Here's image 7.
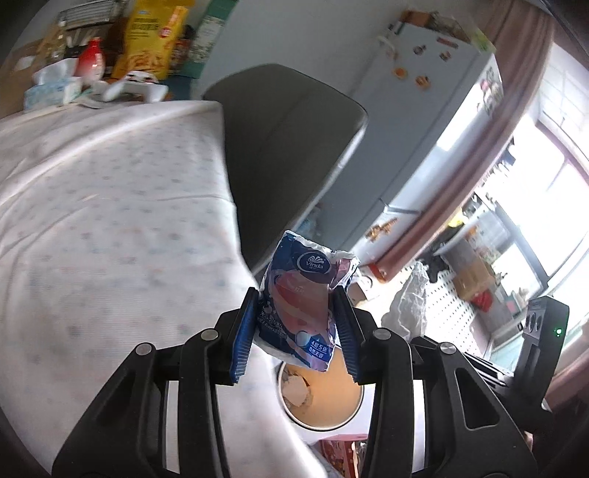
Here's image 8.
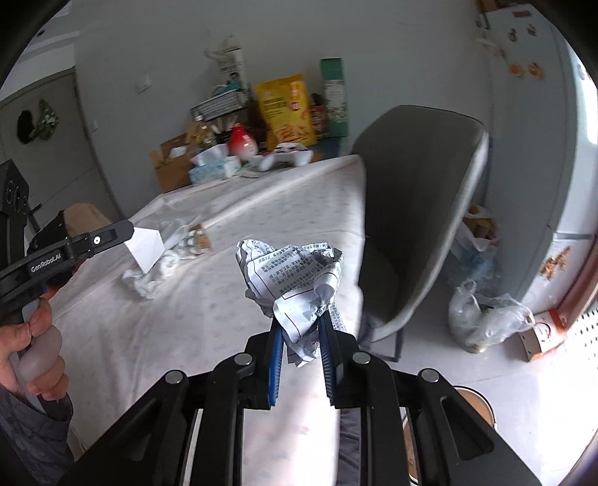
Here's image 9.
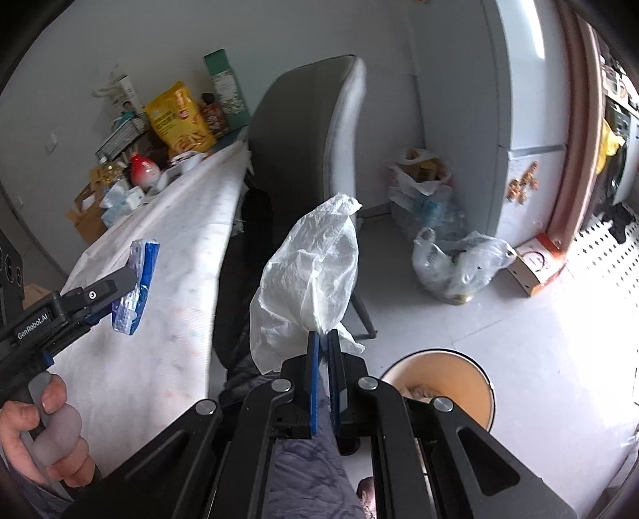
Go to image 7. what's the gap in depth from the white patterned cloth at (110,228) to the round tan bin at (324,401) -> 0.40 m.
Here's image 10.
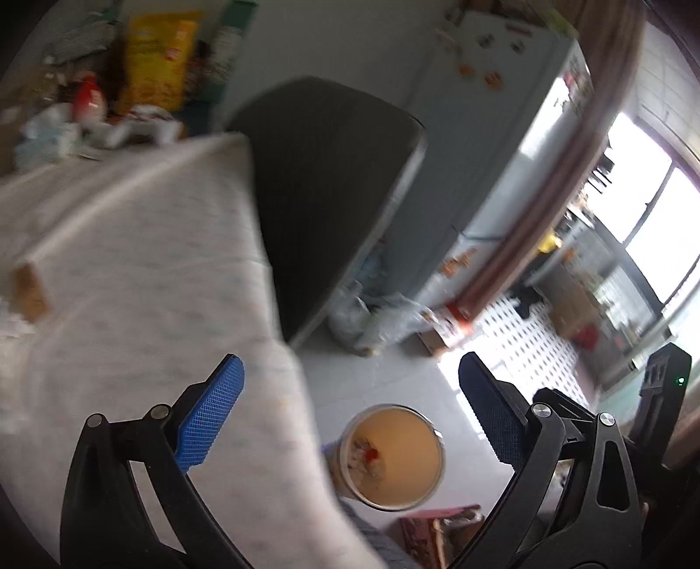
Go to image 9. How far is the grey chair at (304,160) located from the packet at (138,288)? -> 0.50 m.
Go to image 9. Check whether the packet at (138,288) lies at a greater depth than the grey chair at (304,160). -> No.
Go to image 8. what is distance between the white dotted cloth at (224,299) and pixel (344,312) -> 0.14 m.
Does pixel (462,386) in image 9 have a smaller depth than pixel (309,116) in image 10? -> Yes.
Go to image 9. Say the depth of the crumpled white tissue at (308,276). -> 0.13 m.
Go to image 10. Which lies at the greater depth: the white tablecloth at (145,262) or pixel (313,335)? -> Pixel (313,335).
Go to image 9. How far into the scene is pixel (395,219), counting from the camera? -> 1.20 m.
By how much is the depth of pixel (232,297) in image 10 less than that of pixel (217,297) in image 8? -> 0.05 m.
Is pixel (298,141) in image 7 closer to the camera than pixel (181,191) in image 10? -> No.
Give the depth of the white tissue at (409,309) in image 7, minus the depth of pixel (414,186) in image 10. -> -0.82 m.
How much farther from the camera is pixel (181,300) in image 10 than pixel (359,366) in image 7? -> 0.12 m.
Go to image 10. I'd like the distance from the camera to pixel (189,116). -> 0.49 m.
